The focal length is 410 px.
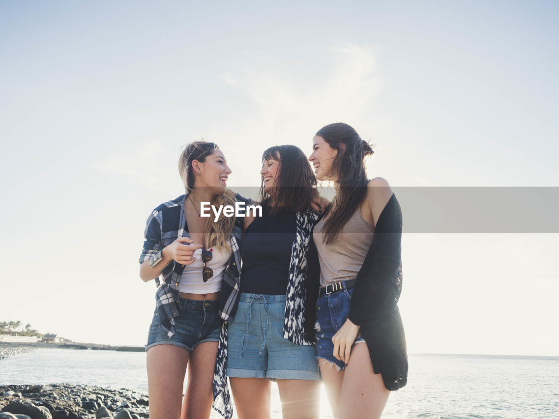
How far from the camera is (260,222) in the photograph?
3.86 m

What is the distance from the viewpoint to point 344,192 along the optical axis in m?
3.16

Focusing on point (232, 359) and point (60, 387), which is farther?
point (60, 387)

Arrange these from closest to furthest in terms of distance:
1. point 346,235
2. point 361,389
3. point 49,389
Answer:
point 361,389 → point 346,235 → point 49,389

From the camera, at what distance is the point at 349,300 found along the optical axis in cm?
288

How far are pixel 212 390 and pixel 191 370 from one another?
0.26 metres

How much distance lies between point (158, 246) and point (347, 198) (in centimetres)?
187

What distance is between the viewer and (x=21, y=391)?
11918 millimetres

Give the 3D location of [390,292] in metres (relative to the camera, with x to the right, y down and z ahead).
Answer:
(0.73, 0.55, 2.70)

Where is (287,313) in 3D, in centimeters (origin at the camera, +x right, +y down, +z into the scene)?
(7, 82, 322)

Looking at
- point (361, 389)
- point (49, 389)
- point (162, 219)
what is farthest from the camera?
point (49, 389)

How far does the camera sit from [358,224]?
3.02 meters

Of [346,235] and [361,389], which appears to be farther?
[346,235]

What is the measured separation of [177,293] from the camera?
3602 mm

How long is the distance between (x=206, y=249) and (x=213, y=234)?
181 mm

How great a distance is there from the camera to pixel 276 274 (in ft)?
11.5

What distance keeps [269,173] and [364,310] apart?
1.76m

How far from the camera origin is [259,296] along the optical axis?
11.2 feet

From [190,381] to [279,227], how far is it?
159 centimetres

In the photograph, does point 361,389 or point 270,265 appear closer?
point 361,389

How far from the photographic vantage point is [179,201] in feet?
13.5

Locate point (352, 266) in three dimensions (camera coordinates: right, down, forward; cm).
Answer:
(53, 42, 299)

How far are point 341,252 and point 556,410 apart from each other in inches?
749
